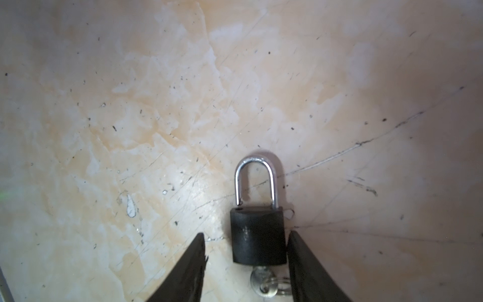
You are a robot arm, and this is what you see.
Give your best guess for how wide the padlock is.
3.1 cm.
How far are the shackle at (252, 158) and the padlock at (257, 222) from each other?
3.5 cm.
How much distance separates the camera from the shackle?
10.8 cm.
